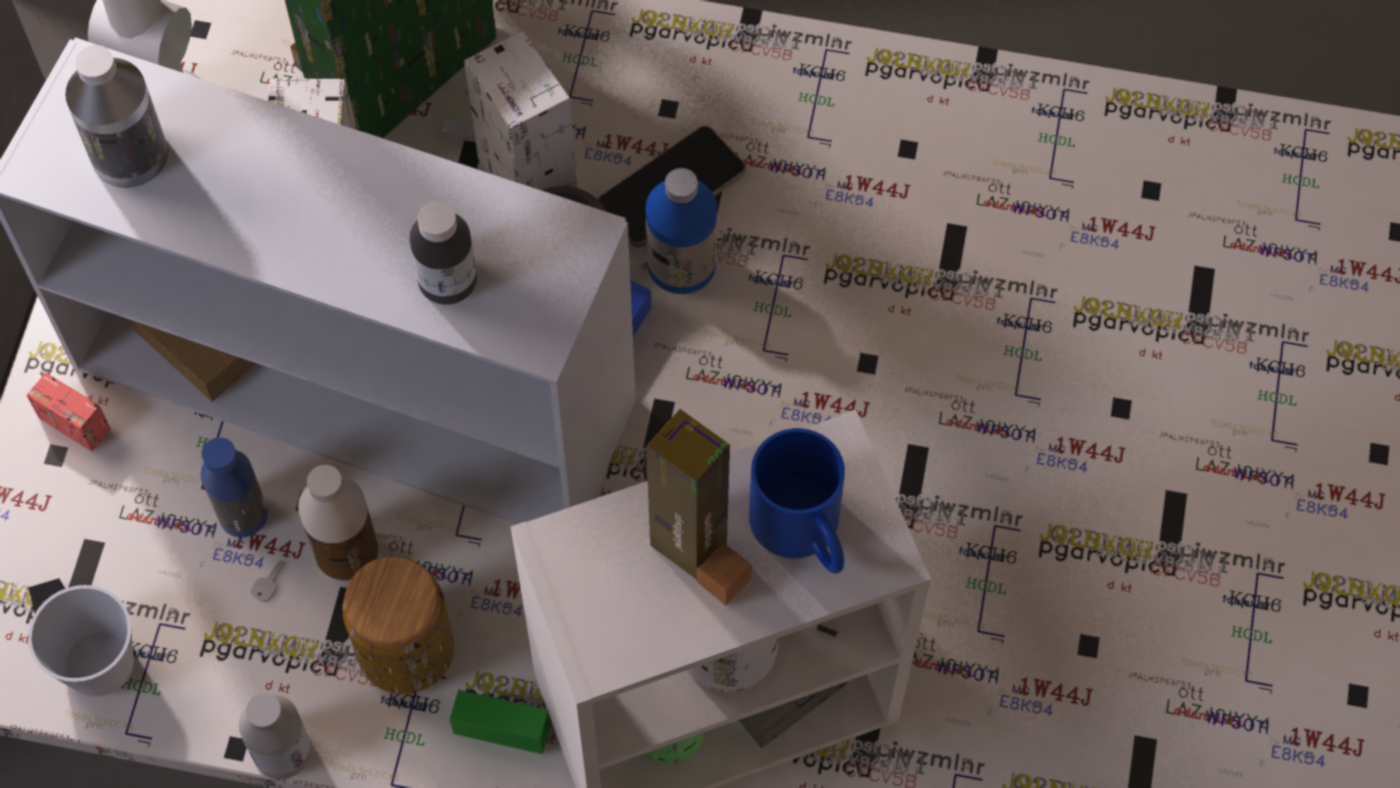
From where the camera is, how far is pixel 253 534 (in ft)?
7.782

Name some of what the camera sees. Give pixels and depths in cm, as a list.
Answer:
- block [500, 721]: 224.8 cm
- bottle [275, 736]: 219.0 cm

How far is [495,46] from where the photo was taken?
2398mm

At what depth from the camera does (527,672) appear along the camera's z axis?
2314 millimetres

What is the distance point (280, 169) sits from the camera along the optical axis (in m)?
2.148

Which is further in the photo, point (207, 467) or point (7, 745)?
point (7, 745)

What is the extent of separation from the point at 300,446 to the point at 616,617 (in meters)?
0.554

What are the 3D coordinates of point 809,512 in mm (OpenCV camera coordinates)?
(82, 89, 1911)

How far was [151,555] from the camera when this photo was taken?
7.752 ft

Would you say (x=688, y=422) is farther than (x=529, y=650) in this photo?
No

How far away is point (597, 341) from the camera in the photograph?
7.108ft

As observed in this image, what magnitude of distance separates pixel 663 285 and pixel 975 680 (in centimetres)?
49.5

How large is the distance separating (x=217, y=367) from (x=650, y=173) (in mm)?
471

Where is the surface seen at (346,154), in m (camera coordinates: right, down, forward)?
(-0.300, -0.203, 2.155)

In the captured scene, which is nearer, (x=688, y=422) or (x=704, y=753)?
(x=688, y=422)

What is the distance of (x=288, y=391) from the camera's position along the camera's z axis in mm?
2431

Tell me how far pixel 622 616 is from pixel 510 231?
1.177 feet

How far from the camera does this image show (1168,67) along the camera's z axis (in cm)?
331.9
